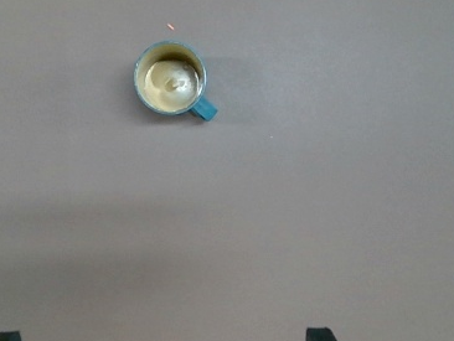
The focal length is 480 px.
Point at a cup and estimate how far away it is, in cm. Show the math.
Pixel: (170, 77)
Edges: (160, 43), (180, 113)
Apparent size = √((180 - 160)² + (113 - 43)²) = 73 px
Actual size ≈ 9.4 cm
Distance from the camera = focal length × actual size / apparent size = 480 × 9.4 / 73 = 61.8 cm
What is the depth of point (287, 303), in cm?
65.8
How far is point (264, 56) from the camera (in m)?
0.637
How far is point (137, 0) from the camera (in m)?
0.631
